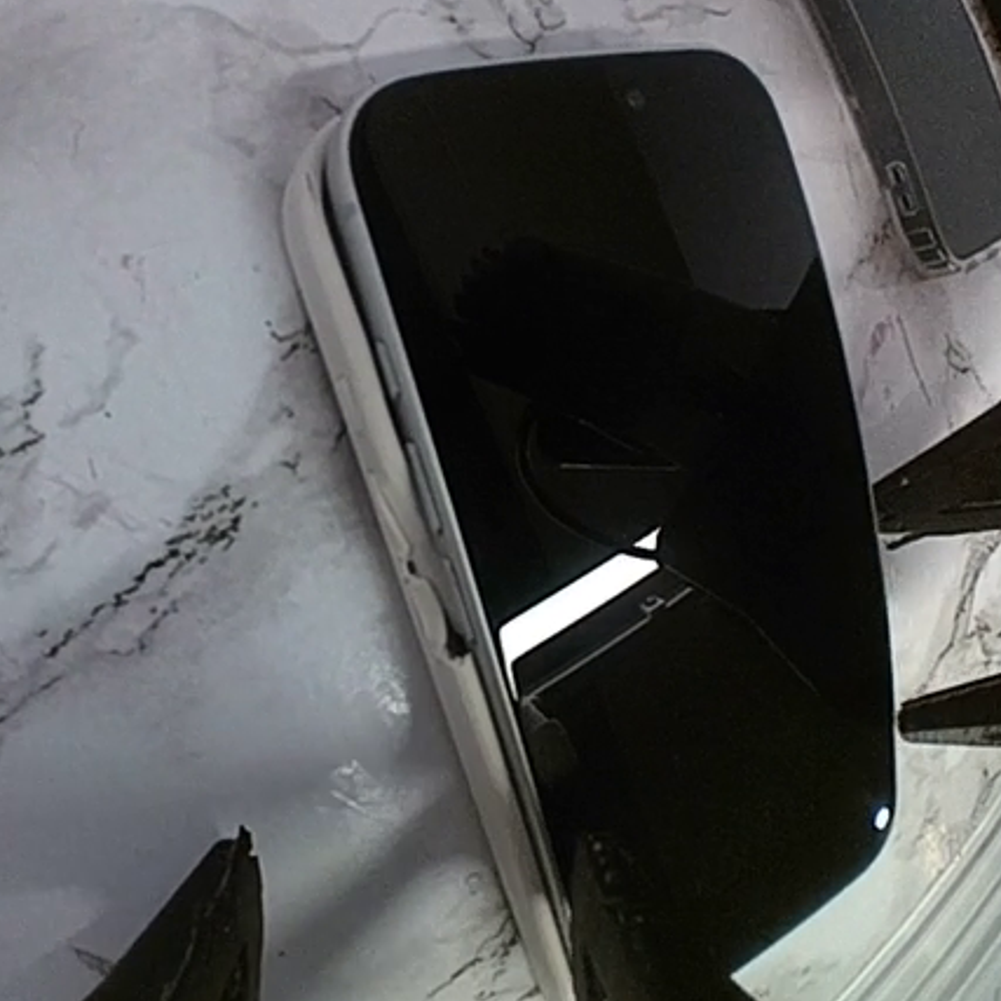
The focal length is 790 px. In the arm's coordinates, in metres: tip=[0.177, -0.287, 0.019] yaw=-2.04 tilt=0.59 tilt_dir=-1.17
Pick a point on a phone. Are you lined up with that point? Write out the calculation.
Phone: pixel (559, 263)
Spot straight below the gripper: (384, 842)
Gap right in the image ≈ 0.016 m
Gap up in the image ≈ 0.077 m
Image right, in the arm's axes = (cos(yaw), sin(yaw)) = (cos(-2.04), sin(-2.04)) = (-0.452, -0.892)
Image up, in the arm's axes = (-sin(yaw), cos(yaw)) = (0.892, -0.452)
Move = gap right * image right + gap up * image up = 0.016 * (-0.452, -0.892) + 0.077 * (0.892, -0.452) = (0.061, -0.049) m
New position = tip + move = (0.177, -0.287) + (0.061, -0.049) = (0.238, -0.336) m
Length of the move = sqrt(0.061^2 + (-0.049)^2) = 0.078 m
Lined up (within 0.02 m)? 0.078 >= 0.02, so no
